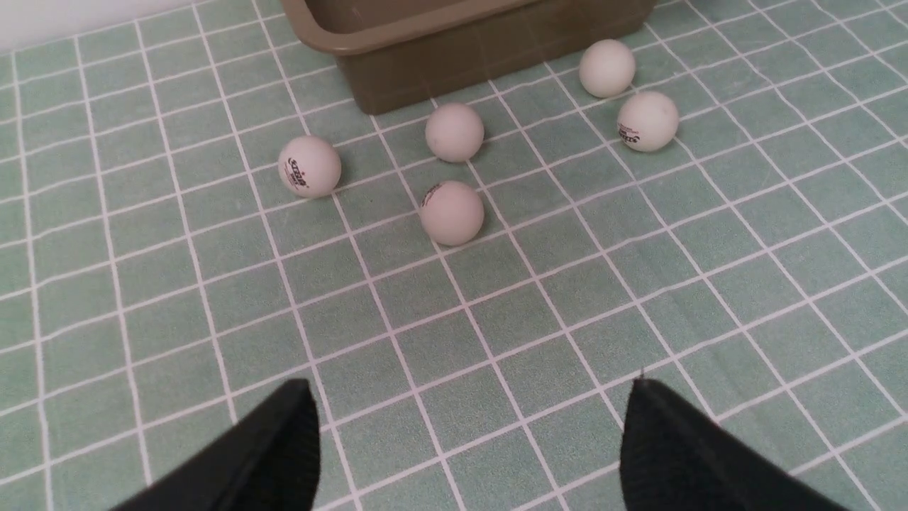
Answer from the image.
I need the width of the white ball seen at <455, 132>.
Options: 0.039 metres | 0.059 metres | 0.135 metres | 0.089 metres

0.039 metres

I'm about to grab the table tennis ball seen at <310, 160>. How wide is it?
Options: 0.039 metres | 0.080 metres | 0.344 metres | 0.166 metres

0.039 metres

What is the depth value of the white ball seen at <455, 132>?
Options: 0.616 metres | 0.289 metres | 0.422 metres

0.422 metres

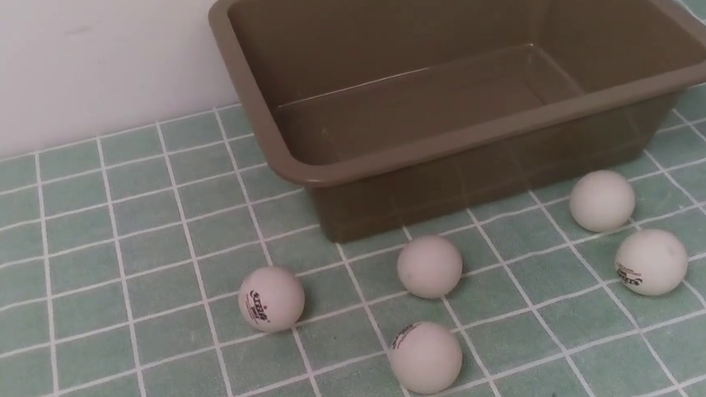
What is the depth value of the white ball seen at <652, 252>?
Options: 0.436 metres | 0.670 metres

0.436 metres

